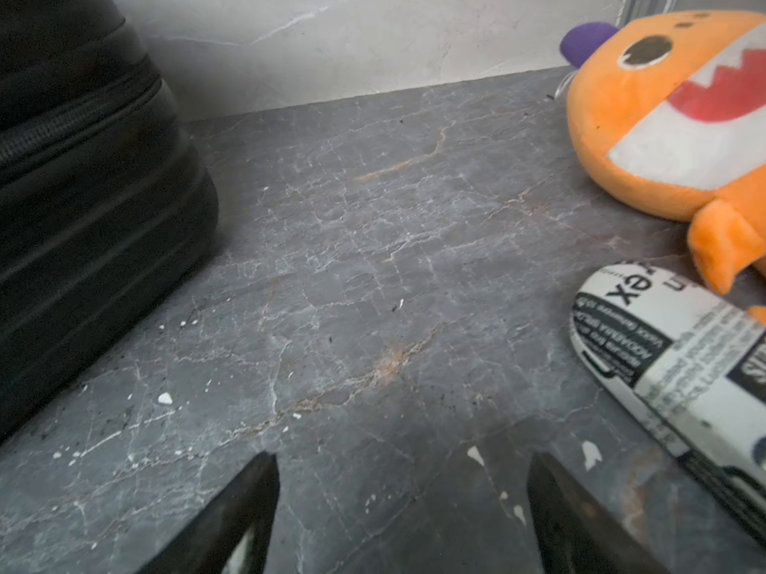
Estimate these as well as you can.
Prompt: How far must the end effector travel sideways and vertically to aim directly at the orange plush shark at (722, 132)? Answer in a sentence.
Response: To line the gripper up with the orange plush shark at (722, 132), it should move 5.7 in to the right and 2.9 in up.

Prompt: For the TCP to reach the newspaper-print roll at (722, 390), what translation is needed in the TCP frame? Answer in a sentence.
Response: In the tool frame, the newspaper-print roll at (722, 390) is offset from the fingertips by 4.2 in to the right, 0.2 in up and 1.0 in forward.

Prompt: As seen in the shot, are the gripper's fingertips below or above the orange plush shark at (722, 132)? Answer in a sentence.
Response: In the shot, the gripper's fingertips are below the orange plush shark at (722, 132).

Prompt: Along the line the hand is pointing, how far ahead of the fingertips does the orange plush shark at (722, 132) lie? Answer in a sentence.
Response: Looking down the gripper's axis, the fingertips are behind the orange plush shark at (722, 132) by 4.3 in.

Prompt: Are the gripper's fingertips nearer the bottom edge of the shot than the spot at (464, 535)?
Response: No.

